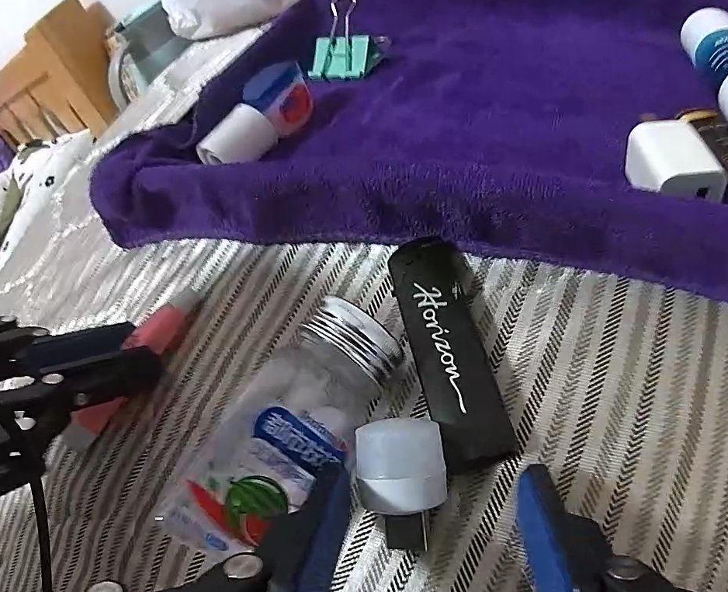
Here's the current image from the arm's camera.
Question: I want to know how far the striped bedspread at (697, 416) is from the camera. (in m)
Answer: 0.107

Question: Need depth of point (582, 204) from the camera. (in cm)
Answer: 12.1

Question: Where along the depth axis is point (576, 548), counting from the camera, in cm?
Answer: 7.3

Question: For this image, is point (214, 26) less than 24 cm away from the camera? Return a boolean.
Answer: false

